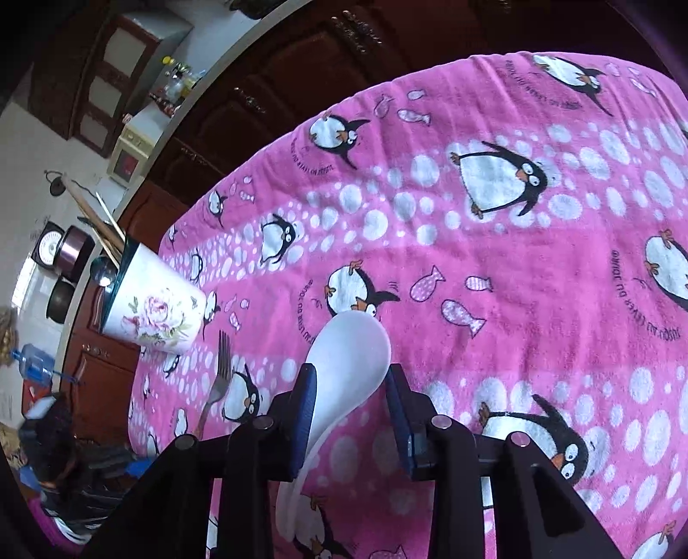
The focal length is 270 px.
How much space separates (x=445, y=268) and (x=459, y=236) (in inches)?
0.84

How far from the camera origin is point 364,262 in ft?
0.536

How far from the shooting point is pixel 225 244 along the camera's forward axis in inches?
11.52

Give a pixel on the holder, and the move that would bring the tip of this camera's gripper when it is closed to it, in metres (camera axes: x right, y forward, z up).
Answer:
(155, 310), offset (-0.205, 0.101, 0.031)

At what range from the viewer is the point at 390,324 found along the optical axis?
0.137m

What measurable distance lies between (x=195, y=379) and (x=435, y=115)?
0.312 meters

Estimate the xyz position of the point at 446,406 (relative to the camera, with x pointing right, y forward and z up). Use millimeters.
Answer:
(43, 102, -43)

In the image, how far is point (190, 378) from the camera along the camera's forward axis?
24.5cm

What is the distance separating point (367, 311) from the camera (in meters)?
0.148

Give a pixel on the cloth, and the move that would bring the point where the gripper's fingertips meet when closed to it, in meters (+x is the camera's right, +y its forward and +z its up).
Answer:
(538, 258), offset (0.090, -0.028, 0.059)

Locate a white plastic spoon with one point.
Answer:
(348, 366)

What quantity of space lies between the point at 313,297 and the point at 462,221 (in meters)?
0.108

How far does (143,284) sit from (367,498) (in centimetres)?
27.4

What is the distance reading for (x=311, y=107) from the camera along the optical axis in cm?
68.0

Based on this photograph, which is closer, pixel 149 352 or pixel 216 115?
pixel 149 352

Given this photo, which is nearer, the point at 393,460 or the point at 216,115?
the point at 393,460

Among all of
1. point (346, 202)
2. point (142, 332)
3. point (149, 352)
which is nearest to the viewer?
point (346, 202)

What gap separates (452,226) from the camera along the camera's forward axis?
13.6cm

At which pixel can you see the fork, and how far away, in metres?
(219,379), 0.208 metres

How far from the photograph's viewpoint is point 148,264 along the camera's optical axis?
22.8cm

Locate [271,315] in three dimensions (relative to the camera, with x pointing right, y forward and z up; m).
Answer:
(-0.058, 0.199, -0.008)
